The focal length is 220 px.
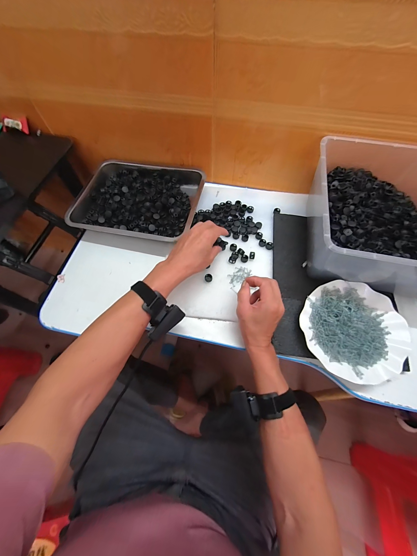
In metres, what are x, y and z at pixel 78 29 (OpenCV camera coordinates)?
(-0.242, -0.461, 0.400)

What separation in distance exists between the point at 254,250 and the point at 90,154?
0.532 meters

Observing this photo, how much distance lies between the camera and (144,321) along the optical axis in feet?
1.080

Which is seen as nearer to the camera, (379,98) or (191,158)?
(379,98)

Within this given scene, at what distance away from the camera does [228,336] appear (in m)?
0.442

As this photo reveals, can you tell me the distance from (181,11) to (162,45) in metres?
0.060

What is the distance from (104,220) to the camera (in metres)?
0.550

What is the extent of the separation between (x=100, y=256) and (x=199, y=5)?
484 mm

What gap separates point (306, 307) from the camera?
0.418m

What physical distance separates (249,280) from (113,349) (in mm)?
255

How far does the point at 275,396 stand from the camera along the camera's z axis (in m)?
0.350

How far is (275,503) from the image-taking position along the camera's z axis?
30.3 centimetres

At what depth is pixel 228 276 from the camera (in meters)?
0.483

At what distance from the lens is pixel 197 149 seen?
55.5 centimetres

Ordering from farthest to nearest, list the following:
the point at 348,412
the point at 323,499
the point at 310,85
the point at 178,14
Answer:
the point at 348,412
the point at 310,85
the point at 178,14
the point at 323,499

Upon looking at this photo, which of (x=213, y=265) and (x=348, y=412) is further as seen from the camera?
(x=348, y=412)

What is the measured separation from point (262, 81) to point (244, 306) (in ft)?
1.373

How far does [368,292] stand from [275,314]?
0.212 m

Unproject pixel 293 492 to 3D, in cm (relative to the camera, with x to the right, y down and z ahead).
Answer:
(11.5, 28.9, 29.0)

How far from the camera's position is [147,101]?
1.625 feet

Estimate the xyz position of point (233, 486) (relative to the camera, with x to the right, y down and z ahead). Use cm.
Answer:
(5.1, 43.3, 44.8)

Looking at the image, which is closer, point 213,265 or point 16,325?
point 213,265

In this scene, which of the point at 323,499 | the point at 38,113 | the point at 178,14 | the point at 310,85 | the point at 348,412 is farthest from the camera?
the point at 348,412
